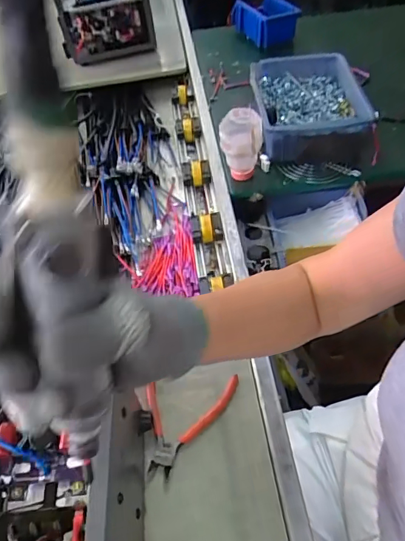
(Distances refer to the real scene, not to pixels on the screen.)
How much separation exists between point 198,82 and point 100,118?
0.244 meters

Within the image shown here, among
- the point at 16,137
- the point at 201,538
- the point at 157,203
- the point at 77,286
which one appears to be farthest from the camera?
the point at 157,203

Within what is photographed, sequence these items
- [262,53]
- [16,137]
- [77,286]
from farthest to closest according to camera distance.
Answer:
[262,53]
[77,286]
[16,137]

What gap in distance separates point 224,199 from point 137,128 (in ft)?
1.073

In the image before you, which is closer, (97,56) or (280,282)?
(280,282)

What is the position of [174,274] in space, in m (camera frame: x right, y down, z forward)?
(-0.046, 0.007, 0.730)

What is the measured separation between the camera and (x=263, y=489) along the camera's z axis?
466mm

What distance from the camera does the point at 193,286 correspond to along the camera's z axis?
27.97 inches

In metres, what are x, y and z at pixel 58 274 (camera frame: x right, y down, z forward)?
(-0.064, 0.002, 0.196)

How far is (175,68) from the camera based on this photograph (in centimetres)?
107.1

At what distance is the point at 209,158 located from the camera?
86.2 centimetres

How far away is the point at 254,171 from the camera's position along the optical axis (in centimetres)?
77.1

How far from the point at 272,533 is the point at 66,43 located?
1091mm

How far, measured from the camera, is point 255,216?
747mm

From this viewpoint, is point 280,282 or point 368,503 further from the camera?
point 368,503

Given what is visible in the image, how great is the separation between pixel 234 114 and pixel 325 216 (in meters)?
0.238

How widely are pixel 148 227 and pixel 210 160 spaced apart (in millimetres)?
179

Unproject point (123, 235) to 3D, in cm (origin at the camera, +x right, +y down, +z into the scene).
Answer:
(-14.2, -6.3, 79.3)

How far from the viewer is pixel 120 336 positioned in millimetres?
211

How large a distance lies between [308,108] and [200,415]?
59.5 centimetres

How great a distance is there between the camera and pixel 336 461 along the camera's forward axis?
568 millimetres

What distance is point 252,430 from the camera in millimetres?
502
